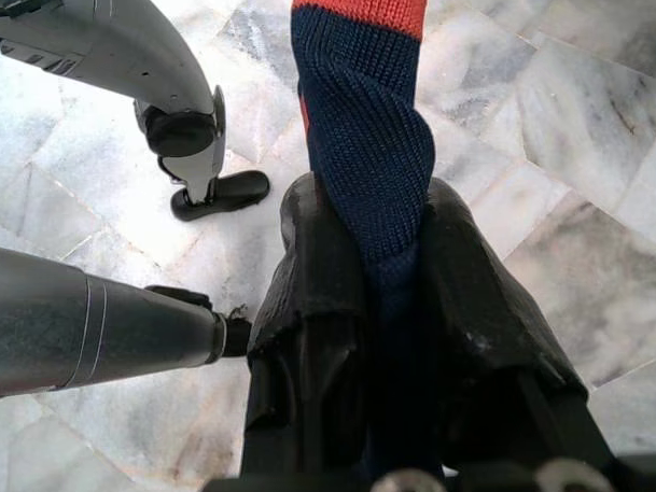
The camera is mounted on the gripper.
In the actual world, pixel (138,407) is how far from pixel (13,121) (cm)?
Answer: My estimate is 59.5 cm.
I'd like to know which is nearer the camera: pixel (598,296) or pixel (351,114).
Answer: Pretty sure it's pixel (351,114).
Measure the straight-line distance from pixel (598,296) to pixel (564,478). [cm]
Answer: Looks like 90.1 cm.
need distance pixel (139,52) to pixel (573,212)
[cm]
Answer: The distance is about 81.4 cm.
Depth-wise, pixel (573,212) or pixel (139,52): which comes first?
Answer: Pretty sure it's pixel (139,52).
